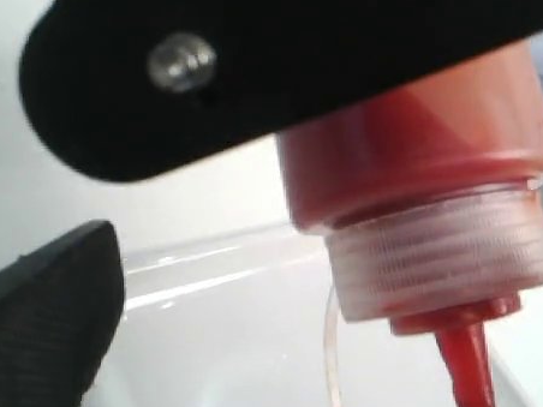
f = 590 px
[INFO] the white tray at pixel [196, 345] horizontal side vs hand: left
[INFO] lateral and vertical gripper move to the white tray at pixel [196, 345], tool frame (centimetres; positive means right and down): [-6.4, 11.2]
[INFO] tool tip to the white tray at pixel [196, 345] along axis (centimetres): 11.7
